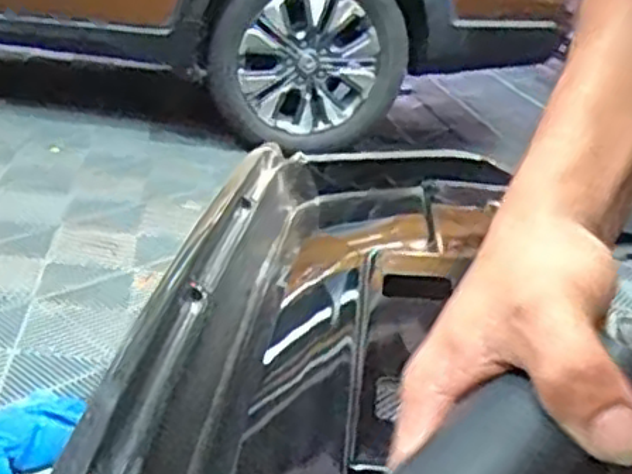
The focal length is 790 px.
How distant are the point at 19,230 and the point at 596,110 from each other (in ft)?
5.108

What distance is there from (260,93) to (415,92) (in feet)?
1.702

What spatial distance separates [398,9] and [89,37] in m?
0.891

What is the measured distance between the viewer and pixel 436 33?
2.490m

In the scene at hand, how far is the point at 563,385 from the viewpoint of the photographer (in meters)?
0.273

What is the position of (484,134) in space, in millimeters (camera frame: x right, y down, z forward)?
(500, -303, 2664)

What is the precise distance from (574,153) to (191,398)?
29.0 cm

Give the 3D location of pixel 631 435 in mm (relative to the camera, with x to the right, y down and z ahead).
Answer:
(97, 63, 266)

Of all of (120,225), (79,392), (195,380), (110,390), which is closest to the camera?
(110,390)

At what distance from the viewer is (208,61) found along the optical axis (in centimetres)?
233.3

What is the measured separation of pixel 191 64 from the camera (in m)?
2.339

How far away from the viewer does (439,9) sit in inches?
96.75

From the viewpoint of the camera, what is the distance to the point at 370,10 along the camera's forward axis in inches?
96.39

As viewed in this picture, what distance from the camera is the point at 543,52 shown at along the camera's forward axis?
258.4 cm

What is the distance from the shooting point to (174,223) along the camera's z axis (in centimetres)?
196.0

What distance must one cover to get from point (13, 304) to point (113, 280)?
238 millimetres

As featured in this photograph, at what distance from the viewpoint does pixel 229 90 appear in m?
2.399

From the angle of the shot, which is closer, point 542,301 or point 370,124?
point 542,301

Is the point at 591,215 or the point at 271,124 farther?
the point at 271,124

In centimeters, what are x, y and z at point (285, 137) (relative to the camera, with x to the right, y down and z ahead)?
(-10.2, -29.2, 246.9)

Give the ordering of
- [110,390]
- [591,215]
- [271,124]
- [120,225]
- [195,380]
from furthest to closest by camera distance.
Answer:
[271,124] > [120,225] > [195,380] > [110,390] > [591,215]

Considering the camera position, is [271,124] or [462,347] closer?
[462,347]

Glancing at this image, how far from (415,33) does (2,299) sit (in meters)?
1.522
